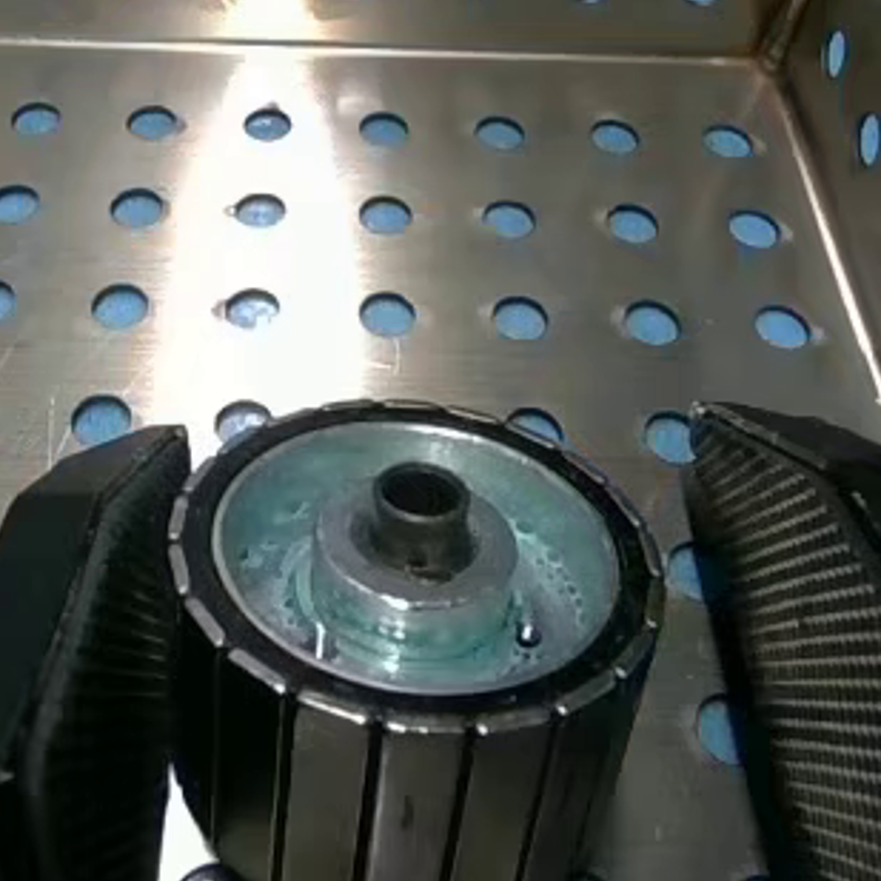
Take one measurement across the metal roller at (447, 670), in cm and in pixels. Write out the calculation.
Actual size ≈ 3.4 cm
Edge pixels: (181, 670), (642, 670)
Size in pixels = 642 - 181 = 461 px
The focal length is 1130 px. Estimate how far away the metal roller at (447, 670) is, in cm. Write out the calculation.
Distance = focal length × actual size / size in pixels = 1130 × 3.4 / 461 = 8.3 cm
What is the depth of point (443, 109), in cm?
16.0
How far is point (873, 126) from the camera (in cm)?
14.1
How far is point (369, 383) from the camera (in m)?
0.131
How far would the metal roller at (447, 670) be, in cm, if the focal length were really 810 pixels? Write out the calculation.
Distance = focal length × actual size / size in pixels = 810 × 3.4 / 461 = 6.0 cm
